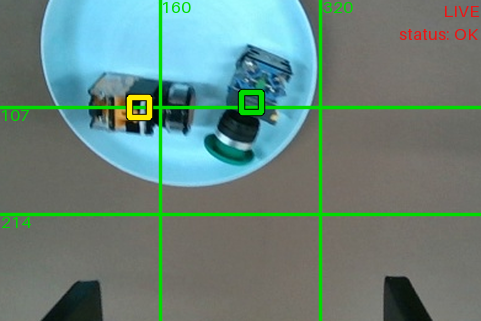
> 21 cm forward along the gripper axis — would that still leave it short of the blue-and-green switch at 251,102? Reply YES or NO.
NO
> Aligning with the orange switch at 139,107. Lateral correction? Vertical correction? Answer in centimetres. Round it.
left by 8 cm, up by 5 cm
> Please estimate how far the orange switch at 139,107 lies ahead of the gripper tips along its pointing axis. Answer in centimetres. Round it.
approx. 15 cm
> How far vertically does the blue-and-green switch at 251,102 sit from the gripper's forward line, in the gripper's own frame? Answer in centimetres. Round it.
up by 5 cm
